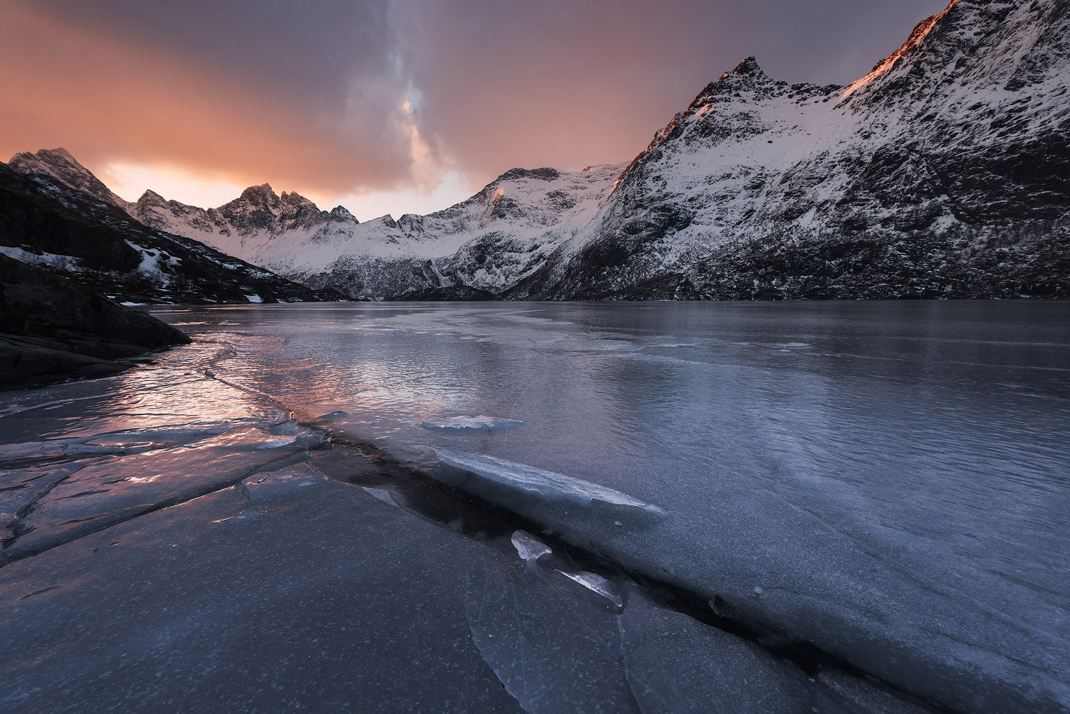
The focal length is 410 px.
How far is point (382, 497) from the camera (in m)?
4.42
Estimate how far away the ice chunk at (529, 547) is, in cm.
355.7
